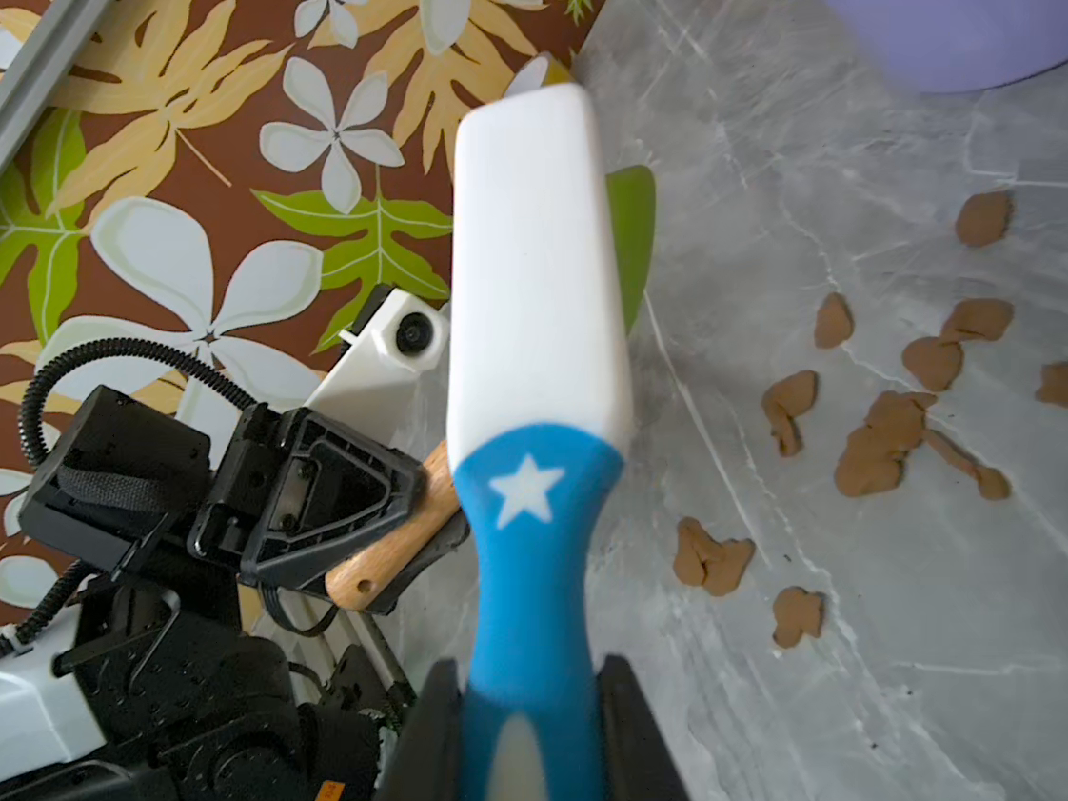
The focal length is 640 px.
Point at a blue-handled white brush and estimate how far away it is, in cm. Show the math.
Location: (539, 378)
Endpoints: (459, 494), (606, 495)
Span in pixels = √((606 − 459)² + (495 − 494)²) = 147 px
Physical span ≈ 2.4 cm
Distance = focal length × physical span ÷ span in pixels = 640 × 2.4 ÷ 147 = 10.4 cm
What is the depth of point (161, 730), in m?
0.34
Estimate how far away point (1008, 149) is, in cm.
31.9
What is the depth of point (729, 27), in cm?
54.3
